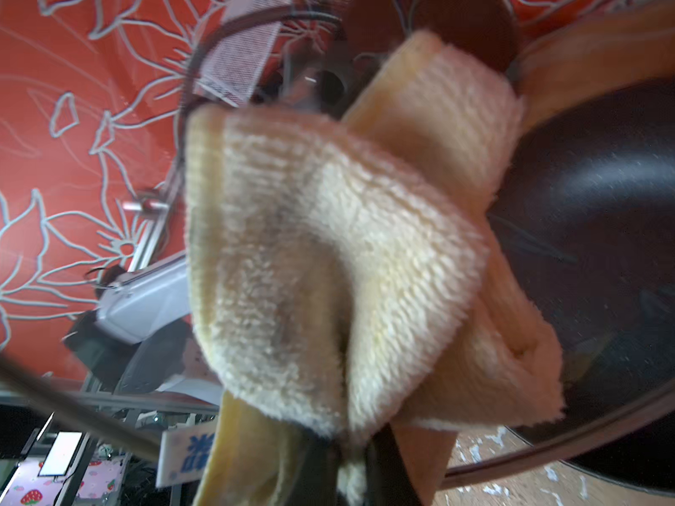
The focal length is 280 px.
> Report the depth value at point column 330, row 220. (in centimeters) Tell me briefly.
Seen from the camera, point column 330, row 220 lies at a depth of 6 cm.
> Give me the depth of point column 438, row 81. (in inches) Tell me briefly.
Point column 438, row 81 has a depth from the camera of 2 in.
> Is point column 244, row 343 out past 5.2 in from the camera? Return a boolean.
false
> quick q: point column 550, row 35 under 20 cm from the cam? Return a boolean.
false
